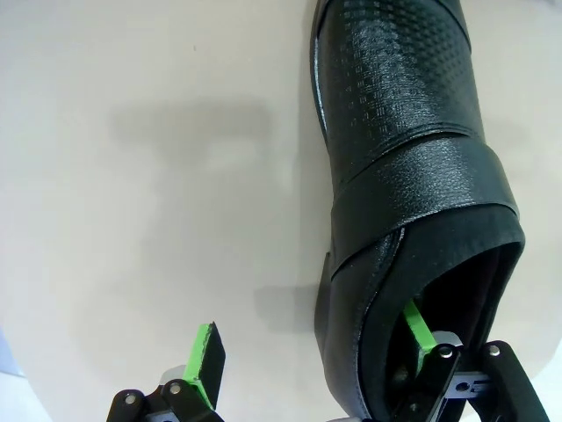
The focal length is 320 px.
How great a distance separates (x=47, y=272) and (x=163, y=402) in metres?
0.13

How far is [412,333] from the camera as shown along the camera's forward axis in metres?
0.10

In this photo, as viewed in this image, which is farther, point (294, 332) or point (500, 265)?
point (294, 332)

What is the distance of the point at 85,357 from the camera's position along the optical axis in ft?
0.58

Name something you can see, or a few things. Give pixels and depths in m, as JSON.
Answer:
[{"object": "shoe", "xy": [404, 176], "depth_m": 0.089}]

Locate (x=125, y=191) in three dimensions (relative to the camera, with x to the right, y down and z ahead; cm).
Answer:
(-8.2, -1.3, 15.3)

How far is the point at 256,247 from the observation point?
6.88 inches

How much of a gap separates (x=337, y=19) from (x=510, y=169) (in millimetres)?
174

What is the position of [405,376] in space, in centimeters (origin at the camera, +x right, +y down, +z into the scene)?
(4.6, 6.0, 10.4)

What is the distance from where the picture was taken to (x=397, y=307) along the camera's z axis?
0.09m

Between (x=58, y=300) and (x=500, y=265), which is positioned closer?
(x=500, y=265)

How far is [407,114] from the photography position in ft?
0.30

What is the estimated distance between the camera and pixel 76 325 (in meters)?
0.17

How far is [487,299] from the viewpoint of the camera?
111 mm

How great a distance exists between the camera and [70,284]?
161 mm

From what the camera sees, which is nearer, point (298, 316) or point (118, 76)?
point (118, 76)

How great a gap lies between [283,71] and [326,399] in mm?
235

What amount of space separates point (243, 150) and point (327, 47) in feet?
0.22
